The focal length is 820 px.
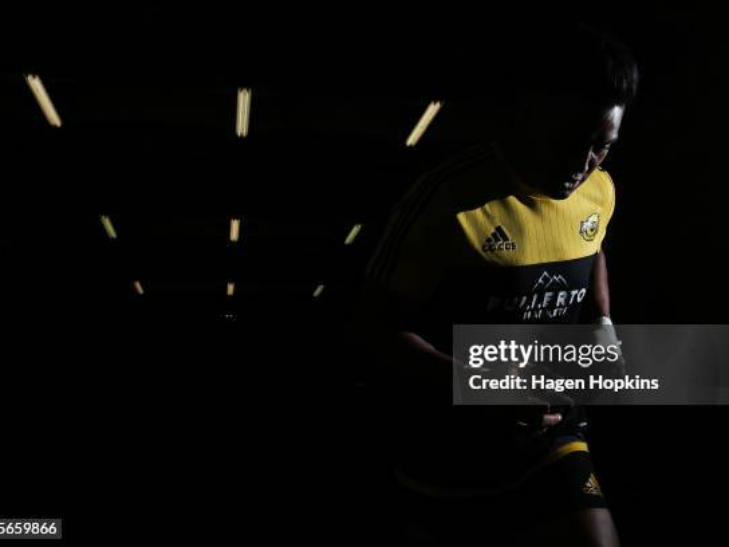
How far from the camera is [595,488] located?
2.02 metres

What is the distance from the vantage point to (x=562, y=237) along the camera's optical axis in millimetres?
2120

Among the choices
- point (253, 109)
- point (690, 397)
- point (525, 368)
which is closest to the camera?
point (525, 368)

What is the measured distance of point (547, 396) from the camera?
6.22 ft

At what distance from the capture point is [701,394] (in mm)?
6151

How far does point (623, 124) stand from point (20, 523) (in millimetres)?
4547

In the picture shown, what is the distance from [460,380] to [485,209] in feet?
1.39

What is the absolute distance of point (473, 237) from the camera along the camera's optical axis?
1967 mm

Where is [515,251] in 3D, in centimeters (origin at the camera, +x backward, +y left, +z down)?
(-203, -37, -5)

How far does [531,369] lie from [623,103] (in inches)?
25.8

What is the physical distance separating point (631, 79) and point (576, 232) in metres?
0.46

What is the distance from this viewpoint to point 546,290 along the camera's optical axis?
207cm

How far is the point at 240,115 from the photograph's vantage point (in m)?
7.78

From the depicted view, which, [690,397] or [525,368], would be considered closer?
[525,368]

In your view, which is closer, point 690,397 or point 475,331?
point 475,331

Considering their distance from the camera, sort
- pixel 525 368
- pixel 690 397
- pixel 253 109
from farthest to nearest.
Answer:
1. pixel 253 109
2. pixel 690 397
3. pixel 525 368

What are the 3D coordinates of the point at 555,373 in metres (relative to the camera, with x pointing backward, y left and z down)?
(-2.11, -0.49, 0.26)

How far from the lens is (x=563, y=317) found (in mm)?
2120

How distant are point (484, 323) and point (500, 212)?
0.92 ft

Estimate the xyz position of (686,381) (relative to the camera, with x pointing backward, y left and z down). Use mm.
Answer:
(-6114, -2405, 806)

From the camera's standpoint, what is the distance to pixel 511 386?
1915 mm

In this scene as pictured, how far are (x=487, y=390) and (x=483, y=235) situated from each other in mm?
374
